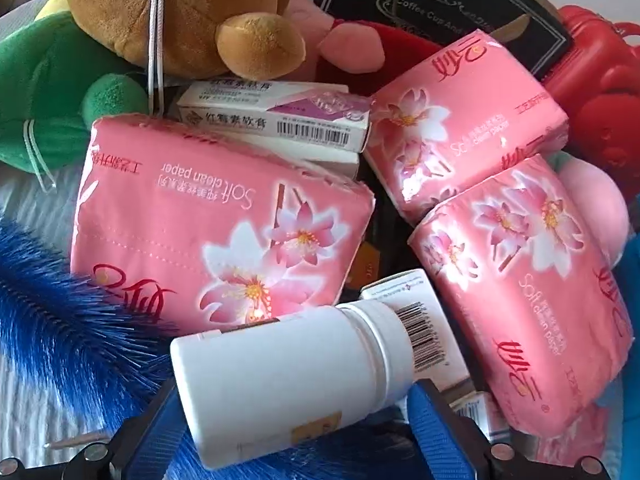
The real-world width of the white pill bottle at <271, 385> is close to 40 millimeters.
